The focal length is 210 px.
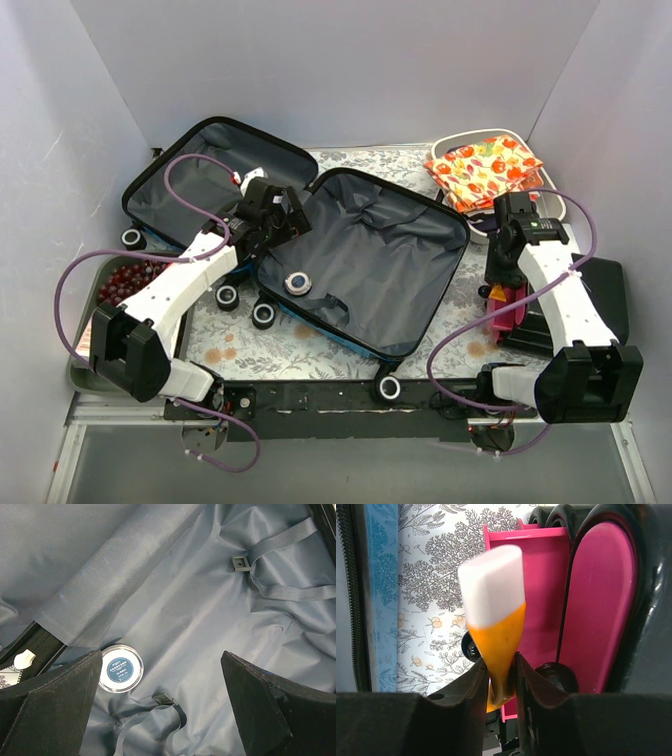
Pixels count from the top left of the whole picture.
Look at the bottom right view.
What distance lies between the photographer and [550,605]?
0.174 m

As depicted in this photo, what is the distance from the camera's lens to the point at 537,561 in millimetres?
154

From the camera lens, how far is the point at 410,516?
0.201 metres

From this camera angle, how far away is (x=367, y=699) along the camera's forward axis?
34 millimetres

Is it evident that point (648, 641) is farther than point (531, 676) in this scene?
No

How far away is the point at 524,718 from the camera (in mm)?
92

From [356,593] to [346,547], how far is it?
2.5 centimetres

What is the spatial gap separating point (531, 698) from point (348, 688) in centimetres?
30.6

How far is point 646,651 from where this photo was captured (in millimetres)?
80

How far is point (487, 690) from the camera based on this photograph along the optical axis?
5.06 inches

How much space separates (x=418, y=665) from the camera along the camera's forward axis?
290 millimetres

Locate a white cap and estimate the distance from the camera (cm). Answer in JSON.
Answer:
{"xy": [493, 609], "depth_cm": 9.6}

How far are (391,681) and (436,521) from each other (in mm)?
213

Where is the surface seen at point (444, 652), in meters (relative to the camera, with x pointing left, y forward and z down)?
(0.082, 0.284, 0.028)

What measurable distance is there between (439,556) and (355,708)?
0.218 metres

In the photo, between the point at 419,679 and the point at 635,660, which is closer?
the point at 635,660

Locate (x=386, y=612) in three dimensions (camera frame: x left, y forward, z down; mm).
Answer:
(130, 226, -23)

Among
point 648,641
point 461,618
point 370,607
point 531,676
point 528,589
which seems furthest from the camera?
point 461,618
